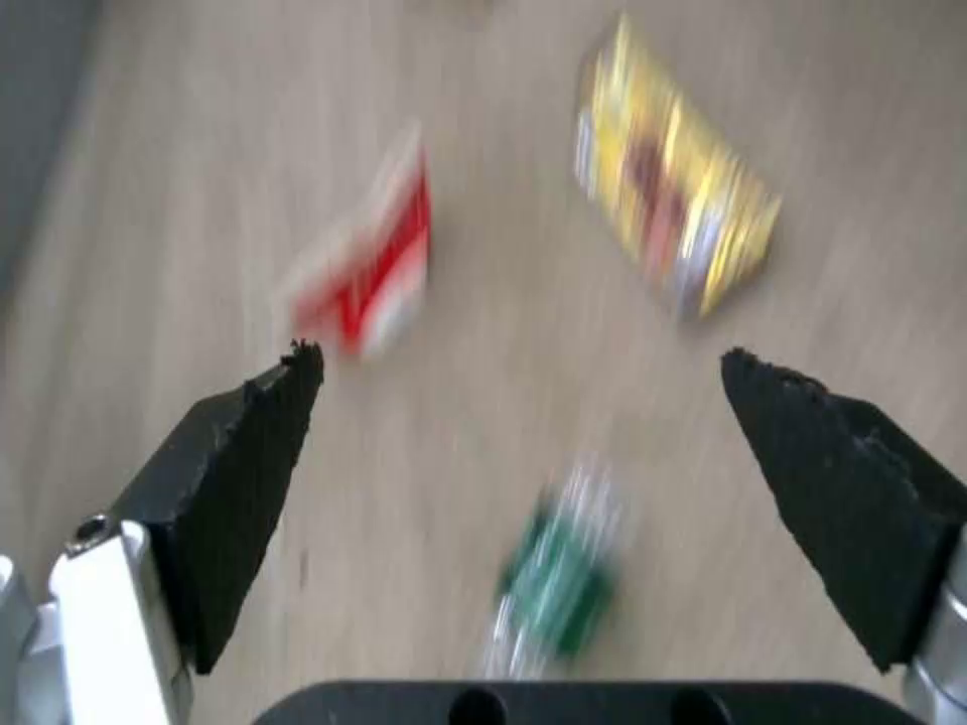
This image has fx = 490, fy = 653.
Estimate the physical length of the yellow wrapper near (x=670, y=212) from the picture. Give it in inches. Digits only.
7.6
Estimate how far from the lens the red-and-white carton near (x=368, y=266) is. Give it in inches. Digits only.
17.4
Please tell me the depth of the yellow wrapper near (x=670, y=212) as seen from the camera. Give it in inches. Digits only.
14.0
